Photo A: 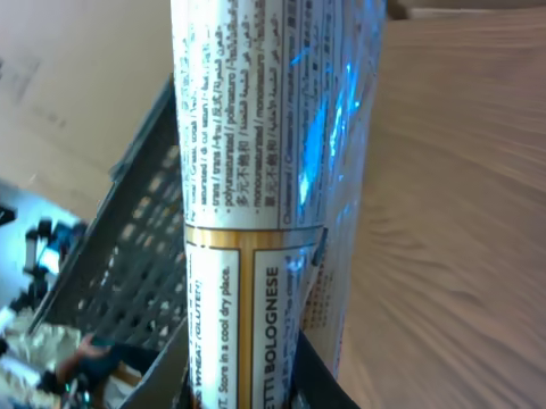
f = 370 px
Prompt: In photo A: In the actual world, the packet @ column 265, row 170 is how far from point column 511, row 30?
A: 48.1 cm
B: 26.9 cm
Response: A

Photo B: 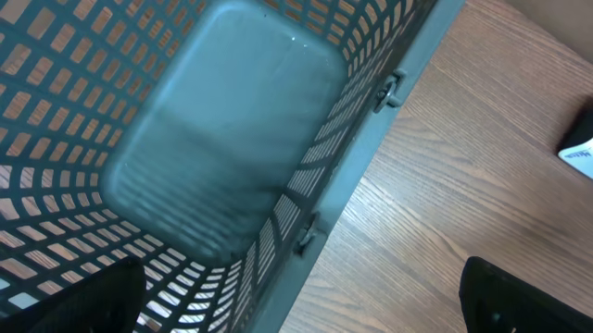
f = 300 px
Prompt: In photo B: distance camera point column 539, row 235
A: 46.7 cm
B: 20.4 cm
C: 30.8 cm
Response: A

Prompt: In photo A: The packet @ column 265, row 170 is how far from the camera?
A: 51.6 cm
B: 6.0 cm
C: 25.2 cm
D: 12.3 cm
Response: B

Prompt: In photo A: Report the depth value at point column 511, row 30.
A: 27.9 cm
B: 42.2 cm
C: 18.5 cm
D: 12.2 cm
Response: B

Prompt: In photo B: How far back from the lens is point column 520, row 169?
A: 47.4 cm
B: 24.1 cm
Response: A

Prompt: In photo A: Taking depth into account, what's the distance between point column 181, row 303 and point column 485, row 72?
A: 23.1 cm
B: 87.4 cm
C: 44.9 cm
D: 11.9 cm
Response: C

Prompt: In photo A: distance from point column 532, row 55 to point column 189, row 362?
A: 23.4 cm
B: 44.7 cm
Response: B

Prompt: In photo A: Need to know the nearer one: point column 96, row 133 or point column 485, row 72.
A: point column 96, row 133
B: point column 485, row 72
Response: B

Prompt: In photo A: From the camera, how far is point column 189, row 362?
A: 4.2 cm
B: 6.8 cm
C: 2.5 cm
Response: B

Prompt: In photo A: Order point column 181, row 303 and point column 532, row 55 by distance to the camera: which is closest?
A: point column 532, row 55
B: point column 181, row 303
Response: A

